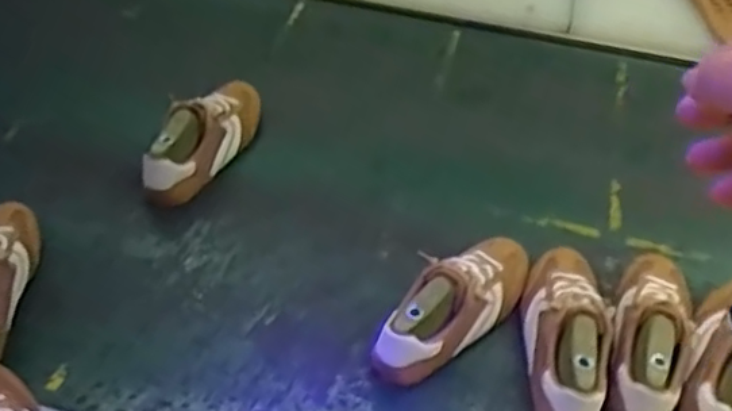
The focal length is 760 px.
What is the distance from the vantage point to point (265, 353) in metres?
0.810

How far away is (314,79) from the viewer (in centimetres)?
114.2

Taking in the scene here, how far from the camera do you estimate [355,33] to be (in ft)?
3.996

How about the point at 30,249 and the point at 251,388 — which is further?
the point at 30,249

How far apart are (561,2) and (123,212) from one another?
78.8cm

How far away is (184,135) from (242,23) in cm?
47.6

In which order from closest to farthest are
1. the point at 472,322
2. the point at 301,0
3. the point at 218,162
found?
the point at 472,322
the point at 218,162
the point at 301,0

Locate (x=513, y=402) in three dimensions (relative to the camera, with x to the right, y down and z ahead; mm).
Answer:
(152, 203, 788)

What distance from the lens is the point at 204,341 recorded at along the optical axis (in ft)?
2.687

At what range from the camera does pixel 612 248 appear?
0.966 metres

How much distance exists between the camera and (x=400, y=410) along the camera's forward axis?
0.782 meters

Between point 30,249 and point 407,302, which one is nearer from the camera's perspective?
point 407,302

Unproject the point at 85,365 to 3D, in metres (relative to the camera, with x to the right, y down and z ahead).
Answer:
(-0.288, 0.164, 0.785)

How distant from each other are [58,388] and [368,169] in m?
0.466

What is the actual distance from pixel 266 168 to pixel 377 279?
0.758ft

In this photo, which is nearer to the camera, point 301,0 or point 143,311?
point 143,311

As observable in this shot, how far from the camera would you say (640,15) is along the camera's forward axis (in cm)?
127.8

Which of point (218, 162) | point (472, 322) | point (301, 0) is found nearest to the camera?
point (472, 322)

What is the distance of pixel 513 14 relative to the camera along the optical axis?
1262mm

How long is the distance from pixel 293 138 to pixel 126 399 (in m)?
0.431

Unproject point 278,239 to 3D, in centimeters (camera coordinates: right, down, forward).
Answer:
(-10.5, 4.2, 92.6)

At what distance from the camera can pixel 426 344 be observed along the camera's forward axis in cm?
76.6
